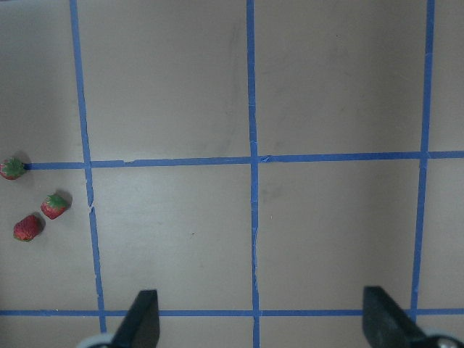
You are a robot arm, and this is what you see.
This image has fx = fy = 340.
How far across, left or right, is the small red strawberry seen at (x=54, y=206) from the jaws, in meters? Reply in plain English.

Lining my fingers up with the small red strawberry seen at (x=54, y=206) takes a sideways move of 0.270 meters left.

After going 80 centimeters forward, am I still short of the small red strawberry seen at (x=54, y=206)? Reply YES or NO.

NO

